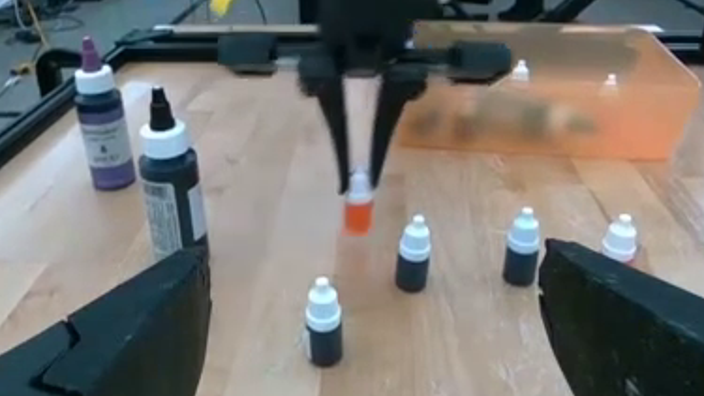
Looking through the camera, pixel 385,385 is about 12.2 inches away.
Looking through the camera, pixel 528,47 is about 24.8 inches away.
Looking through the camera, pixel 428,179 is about 19.3 inches away.
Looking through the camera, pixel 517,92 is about 19.2 inches away.
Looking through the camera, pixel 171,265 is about 3.7 inches away.
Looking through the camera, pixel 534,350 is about 13.1 inches away.
